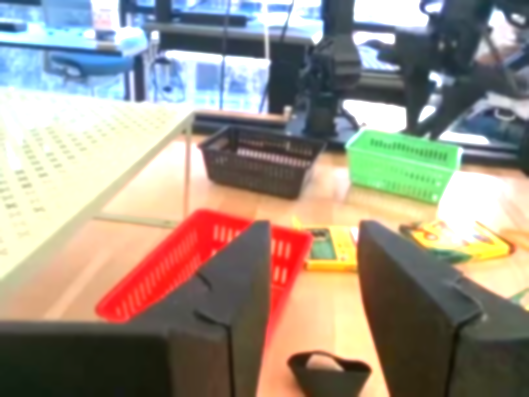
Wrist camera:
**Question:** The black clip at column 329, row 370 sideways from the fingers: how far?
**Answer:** 2.7 centimetres right

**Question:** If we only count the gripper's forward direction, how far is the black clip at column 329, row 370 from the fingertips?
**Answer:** 12.4 centimetres

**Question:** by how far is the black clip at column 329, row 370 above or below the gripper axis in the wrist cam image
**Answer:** 17.1 centimetres down

